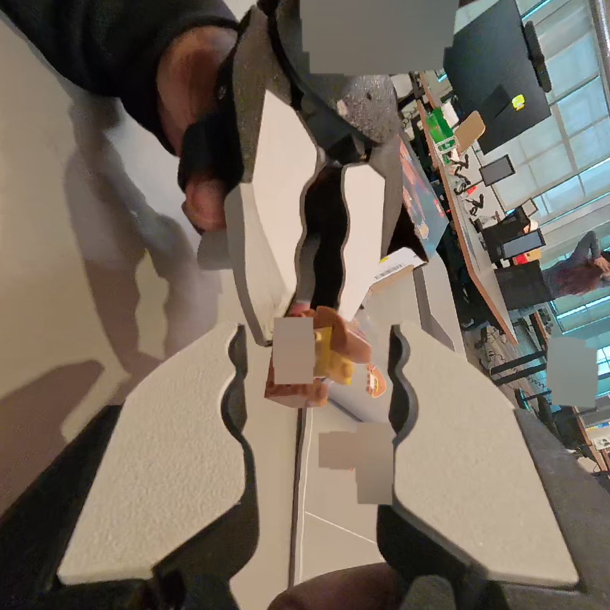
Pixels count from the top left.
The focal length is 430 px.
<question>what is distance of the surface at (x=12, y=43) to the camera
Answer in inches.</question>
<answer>Its depth is about 10 in.</answer>
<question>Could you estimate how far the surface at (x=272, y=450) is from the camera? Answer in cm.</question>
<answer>The camera is 26 cm from the surface at (x=272, y=450).</answer>
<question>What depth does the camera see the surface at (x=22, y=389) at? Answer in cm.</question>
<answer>16 cm or so.</answer>
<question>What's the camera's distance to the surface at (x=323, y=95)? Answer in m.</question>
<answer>It's roughly 0.19 m from the lens.</answer>
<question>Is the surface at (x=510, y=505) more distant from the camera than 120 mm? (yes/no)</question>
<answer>no</answer>
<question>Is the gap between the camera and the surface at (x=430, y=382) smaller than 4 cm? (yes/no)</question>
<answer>no</answer>
